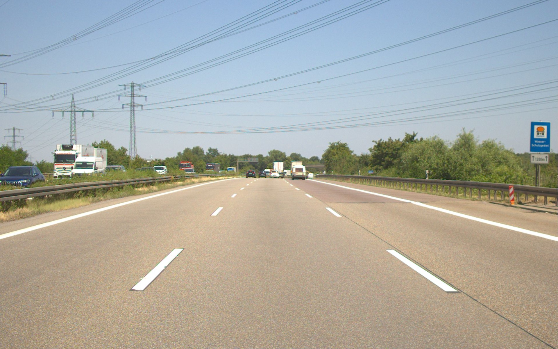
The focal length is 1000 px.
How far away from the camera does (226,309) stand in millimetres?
10427

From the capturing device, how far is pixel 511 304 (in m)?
10.9

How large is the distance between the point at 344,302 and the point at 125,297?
250 cm

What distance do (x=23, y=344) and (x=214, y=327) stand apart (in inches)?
72.0

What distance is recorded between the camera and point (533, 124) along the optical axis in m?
40.6

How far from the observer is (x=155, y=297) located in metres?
11.3

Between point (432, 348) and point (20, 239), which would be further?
point (20, 239)

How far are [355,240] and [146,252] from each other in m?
4.83

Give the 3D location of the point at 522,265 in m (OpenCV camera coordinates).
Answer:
(3.76, 1.43, 15.22)

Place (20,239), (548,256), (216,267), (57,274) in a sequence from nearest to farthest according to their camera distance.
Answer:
(57,274)
(216,267)
(548,256)
(20,239)

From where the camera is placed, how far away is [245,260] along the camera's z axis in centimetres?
1574

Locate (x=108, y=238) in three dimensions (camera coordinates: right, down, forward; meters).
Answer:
(-3.34, 1.32, 19.75)

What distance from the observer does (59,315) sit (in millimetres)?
9980

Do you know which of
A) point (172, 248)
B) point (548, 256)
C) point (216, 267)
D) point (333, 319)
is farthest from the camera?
point (172, 248)

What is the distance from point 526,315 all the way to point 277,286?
3425 mm

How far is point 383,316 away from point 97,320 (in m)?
2.84

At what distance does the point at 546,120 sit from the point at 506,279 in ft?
93.3

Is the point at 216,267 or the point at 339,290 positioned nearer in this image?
the point at 339,290

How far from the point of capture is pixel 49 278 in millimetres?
12982

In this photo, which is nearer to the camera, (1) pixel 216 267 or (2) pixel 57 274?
(2) pixel 57 274

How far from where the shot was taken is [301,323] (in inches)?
379

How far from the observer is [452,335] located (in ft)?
29.2

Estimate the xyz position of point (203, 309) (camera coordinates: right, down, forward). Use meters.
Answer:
(-0.77, 1.43, 10.38)
